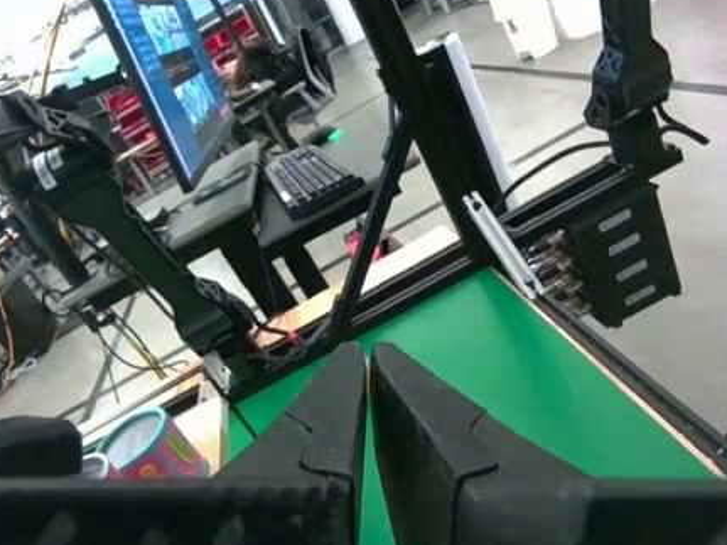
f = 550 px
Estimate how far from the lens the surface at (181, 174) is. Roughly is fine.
85 cm

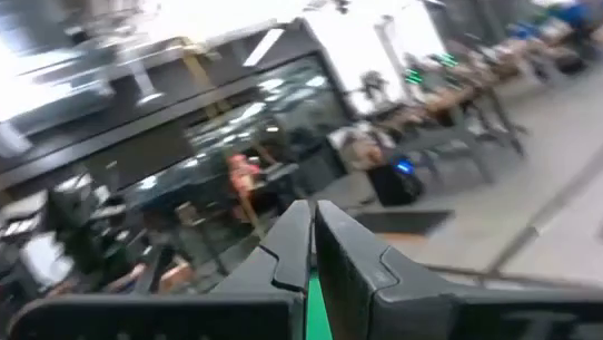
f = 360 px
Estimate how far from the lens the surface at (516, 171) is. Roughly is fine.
303 cm

